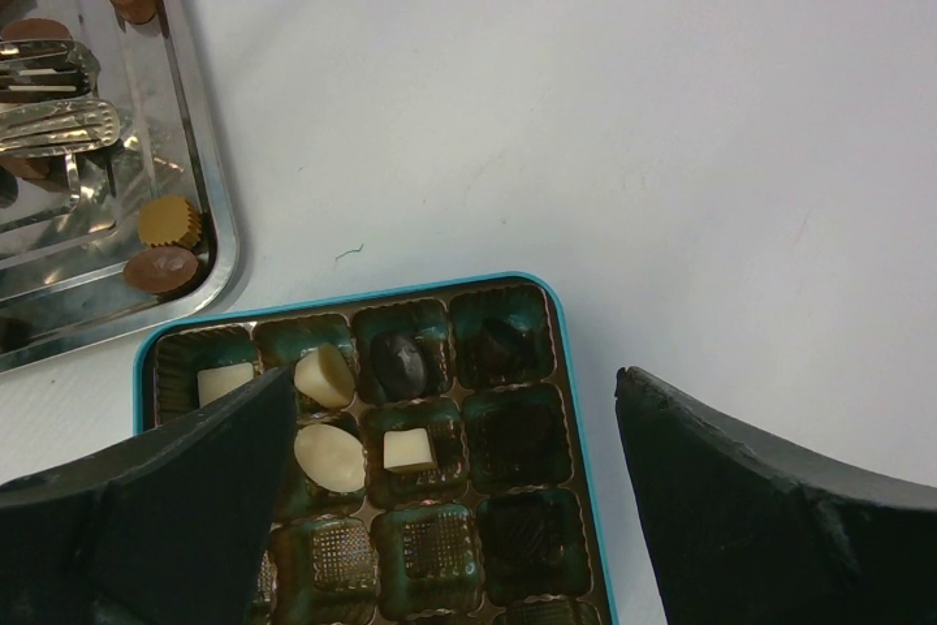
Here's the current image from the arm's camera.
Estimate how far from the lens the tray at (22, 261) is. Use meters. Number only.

0.309

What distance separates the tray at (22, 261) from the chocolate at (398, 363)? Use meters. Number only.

0.227

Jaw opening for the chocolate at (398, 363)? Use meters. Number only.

0.025

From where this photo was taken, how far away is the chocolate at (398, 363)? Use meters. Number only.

0.259

